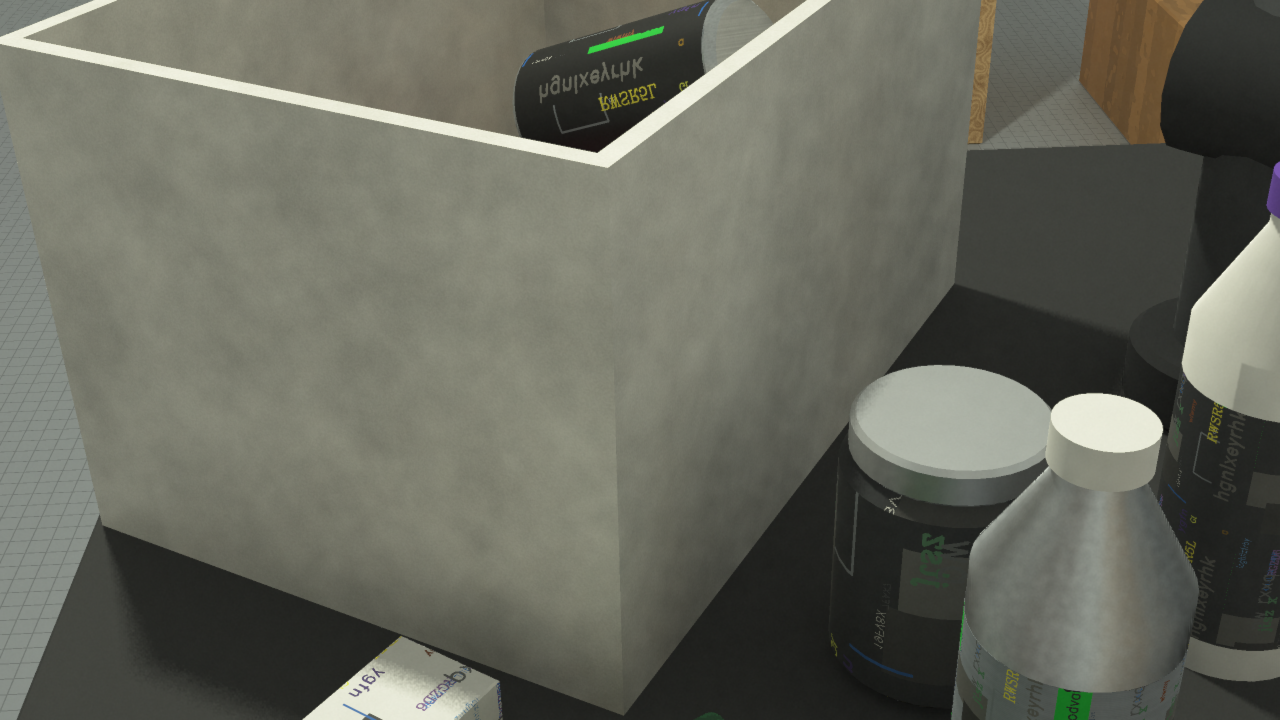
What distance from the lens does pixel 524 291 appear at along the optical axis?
0.51 meters

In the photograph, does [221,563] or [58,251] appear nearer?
[58,251]

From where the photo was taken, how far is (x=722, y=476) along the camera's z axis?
0.62 metres

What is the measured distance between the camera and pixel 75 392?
65.8 cm

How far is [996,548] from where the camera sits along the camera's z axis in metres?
0.46

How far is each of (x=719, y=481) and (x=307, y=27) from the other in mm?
292

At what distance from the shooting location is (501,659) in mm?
606

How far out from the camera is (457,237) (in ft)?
1.69

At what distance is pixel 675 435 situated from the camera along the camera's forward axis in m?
0.57

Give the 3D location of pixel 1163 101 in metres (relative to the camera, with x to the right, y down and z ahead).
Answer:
(0.227, -0.112, 0.687)

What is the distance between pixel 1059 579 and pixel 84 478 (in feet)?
6.92

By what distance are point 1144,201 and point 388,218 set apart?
0.58 m

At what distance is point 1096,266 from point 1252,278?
0.35 meters

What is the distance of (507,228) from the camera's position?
0.50 meters

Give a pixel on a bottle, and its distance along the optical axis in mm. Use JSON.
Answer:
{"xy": [1080, 582], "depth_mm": 438}

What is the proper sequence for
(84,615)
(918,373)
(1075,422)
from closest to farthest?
(1075,422), (918,373), (84,615)

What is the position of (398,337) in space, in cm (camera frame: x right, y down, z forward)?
(-8.4, -0.8, 55.1)
